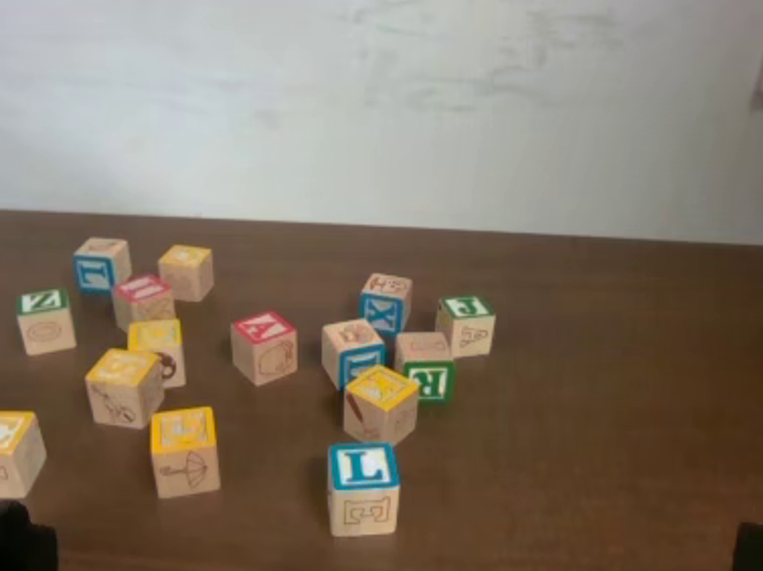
Which of the two gets the smaller horizontal pixel coordinate, the yellow block at [183, 432] or the cube at [361, 462]? Answer in JSON.
Answer: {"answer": "the yellow block"}
If x were measured rightward from the left edge, which of the yellow block at [183, 432] and the image centre would have the higher x, the object or the centre? Answer in JSON.
Answer: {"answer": "the centre"}
